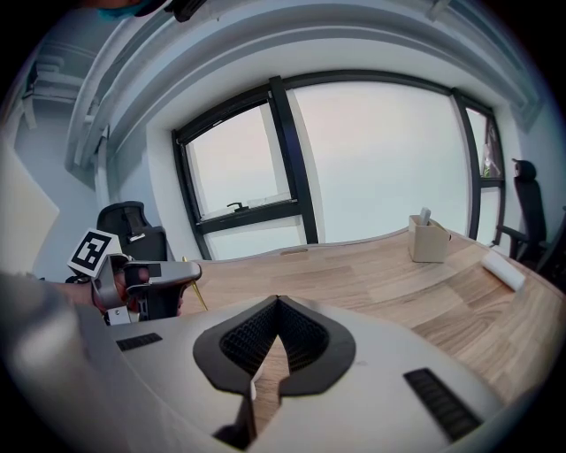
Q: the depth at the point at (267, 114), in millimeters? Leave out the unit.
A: 735
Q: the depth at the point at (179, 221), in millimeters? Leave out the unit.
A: 844
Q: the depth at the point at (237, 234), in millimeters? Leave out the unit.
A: 989
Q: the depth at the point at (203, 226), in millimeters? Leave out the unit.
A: 976
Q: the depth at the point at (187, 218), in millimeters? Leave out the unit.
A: 928
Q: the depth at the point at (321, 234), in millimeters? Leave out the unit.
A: 909
